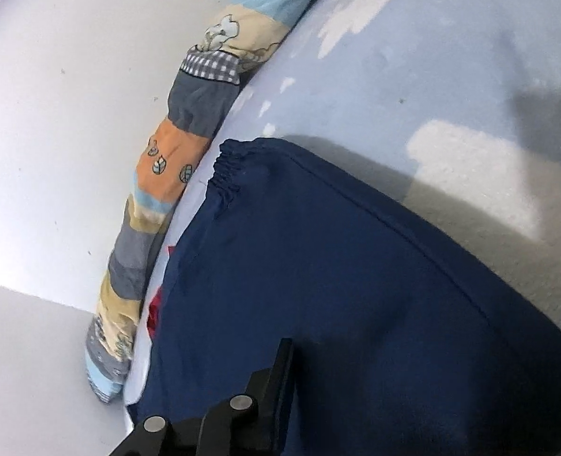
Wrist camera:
### Would you say point (464, 257) sits under 100 mm away from the camera?
[A] Yes
[B] No
A

### How far would I have to move to get from point (524, 410) to point (322, 91) in a straight line?
[A] 357 mm
[B] 791 mm
[C] 531 mm
[D] 240 mm
D

### Give an estimate of the distance between point (464, 257) and point (79, 194).
[A] 367 mm
[B] 1305 mm
[C] 855 mm
[D] 560 mm
B

### which of point (524, 410) and point (322, 91) does the camera see from farther away
[A] point (322, 91)
[B] point (524, 410)
A

### Estimate the distance between the camera and point (79, 194).
[A] 2104 mm
[B] 478 mm
[C] 1003 mm
[D] 228 mm
C

### distance camera point (181, 206)
[A] 334 mm
[B] 605 mm
[C] 184 mm
B

### Taking point (295, 230) as the reference, how far behind it is point (159, 283) in depth?
[A] 434 mm
[B] 220 mm
A

### Tell me how far it is between point (181, 206) and point (295, 230).
[A] 894 mm
[B] 1553 mm
[C] 514 mm
C

